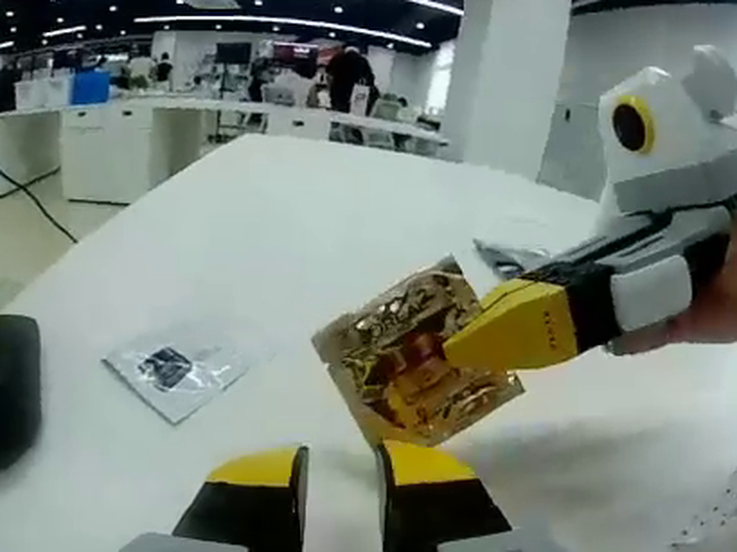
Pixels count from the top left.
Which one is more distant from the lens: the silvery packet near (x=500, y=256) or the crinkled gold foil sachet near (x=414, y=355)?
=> My answer is the silvery packet.
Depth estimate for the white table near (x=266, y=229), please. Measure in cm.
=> It's 35.2 cm away.
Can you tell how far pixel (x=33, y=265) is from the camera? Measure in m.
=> Close to 1.421 m.
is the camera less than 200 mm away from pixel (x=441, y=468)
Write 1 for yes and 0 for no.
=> 1
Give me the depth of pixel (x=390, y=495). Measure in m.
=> Its depth is about 0.082 m.
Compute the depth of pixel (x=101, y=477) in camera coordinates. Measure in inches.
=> I'd say 4.0 in.
